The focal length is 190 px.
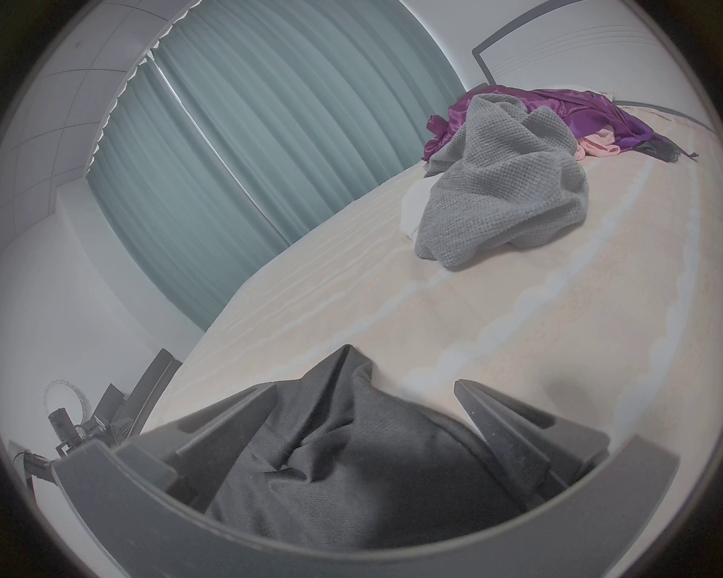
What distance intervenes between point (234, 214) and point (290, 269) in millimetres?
1149

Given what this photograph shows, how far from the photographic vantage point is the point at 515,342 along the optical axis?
8.5 centimetres

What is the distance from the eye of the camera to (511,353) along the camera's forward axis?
82 mm

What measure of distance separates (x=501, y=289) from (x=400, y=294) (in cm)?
8.3

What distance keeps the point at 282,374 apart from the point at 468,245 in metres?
0.206

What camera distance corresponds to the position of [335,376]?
124 millimetres

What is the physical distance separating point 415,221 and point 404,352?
0.158 m

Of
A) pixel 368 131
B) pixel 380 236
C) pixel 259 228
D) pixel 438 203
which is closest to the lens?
pixel 438 203

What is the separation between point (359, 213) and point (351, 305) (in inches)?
18.53

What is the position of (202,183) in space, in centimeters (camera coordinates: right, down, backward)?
(-119.9, -79.8, -110.6)

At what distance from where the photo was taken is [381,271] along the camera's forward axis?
22.4cm

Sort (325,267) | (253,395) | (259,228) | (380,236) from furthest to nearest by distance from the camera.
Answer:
(259,228) > (325,267) > (380,236) > (253,395)

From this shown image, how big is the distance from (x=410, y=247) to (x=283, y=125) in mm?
1369

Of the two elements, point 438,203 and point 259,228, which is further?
point 259,228

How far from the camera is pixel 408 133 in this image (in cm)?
103.6

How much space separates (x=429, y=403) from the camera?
0.297ft

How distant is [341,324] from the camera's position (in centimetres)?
19.1

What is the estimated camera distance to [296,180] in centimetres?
117.3

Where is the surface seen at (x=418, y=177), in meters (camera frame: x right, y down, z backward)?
(0.180, -0.350, -0.546)

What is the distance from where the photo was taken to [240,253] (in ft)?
4.705

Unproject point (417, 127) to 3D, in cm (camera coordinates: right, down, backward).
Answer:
(37.7, -107.8, -103.8)

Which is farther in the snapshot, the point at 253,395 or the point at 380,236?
the point at 380,236
